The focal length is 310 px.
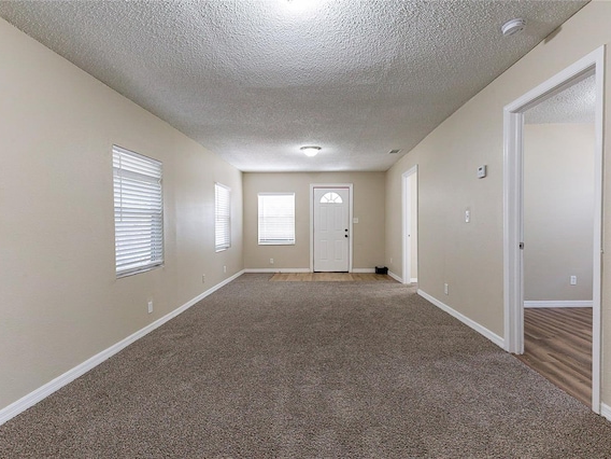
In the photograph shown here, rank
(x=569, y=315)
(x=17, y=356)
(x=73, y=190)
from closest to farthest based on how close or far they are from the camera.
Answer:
(x=17, y=356), (x=73, y=190), (x=569, y=315)

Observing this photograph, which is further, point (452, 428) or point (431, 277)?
point (431, 277)

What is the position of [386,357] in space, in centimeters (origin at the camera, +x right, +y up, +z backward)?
(68, -106, -256)

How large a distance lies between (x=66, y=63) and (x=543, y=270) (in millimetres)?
5585

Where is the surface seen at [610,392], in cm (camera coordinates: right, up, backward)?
(167, -89, -164)

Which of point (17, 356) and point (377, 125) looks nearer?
point (17, 356)

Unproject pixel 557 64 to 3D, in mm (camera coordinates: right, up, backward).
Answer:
(1706, 1115, -2035)

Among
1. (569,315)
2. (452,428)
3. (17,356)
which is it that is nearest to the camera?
(452,428)

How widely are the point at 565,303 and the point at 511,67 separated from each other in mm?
3334

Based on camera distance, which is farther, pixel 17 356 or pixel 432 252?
pixel 432 252

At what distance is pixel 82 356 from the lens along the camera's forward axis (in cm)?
244

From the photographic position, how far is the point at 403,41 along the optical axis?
2.13m

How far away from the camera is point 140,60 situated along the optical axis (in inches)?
94.5

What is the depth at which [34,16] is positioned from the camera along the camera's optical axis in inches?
74.8

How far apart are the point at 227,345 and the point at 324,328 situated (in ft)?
3.37

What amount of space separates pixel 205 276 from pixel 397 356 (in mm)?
3409

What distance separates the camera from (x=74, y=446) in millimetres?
1583

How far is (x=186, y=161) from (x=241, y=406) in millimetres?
3447

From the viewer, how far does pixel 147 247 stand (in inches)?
136

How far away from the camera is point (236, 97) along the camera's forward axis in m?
3.09

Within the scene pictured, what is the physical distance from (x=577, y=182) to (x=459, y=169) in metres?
1.97

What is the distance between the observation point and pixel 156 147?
360 centimetres

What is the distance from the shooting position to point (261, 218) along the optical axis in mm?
7479
